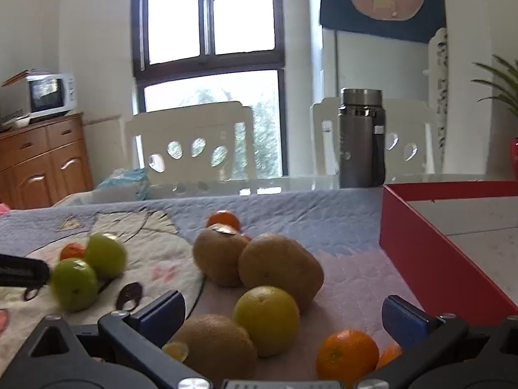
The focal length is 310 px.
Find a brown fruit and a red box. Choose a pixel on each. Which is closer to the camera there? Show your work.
Brown fruit: at (275, 260), depth ~ 22.3 cm
Red box: at (453, 284), depth ~ 17.7 cm
Compare the depths: 17.7 < 22.3
Answer: red box
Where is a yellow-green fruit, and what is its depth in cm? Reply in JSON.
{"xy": [266, 312], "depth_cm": 18.1}
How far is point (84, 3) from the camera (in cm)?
136.9
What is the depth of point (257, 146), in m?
2.030
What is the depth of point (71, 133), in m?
1.508
